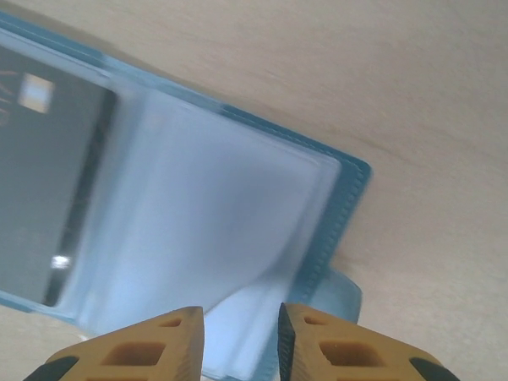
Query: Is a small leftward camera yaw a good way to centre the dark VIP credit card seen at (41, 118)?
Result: Yes
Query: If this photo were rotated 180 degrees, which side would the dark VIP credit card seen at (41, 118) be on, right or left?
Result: Right
